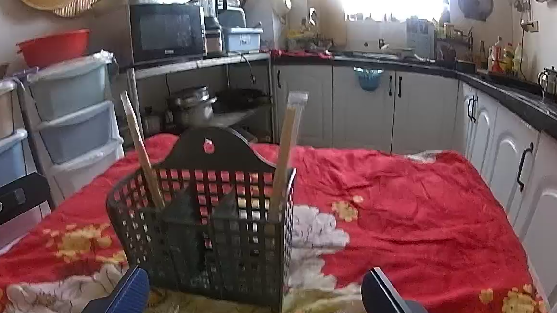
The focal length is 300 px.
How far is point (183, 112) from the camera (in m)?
1.387
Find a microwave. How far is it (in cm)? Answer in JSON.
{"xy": [141, 33], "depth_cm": 98.1}
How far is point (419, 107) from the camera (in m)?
1.561
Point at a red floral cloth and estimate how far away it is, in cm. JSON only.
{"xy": [427, 222], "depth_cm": 35.9}
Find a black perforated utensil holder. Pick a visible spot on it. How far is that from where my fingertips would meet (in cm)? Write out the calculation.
Where the fingertips would meet: at (257, 274), depth ~ 12.9 cm
Black perforated utensil holder: at (210, 244), depth ~ 26.2 cm
Ahead = object depth - fingertip depth = 26.2 - 12.9 = 13.3 cm
Right of the fingertips ~ -4.1 cm
Down from the fingertips ~ 1.0 cm
Total distance = sqrt(ahead**2 + right**2 + down**2) = sqrt(13.3**2 + (-4.1)**2 + 1.0**2) = 14.0 cm
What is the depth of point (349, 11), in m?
2.008
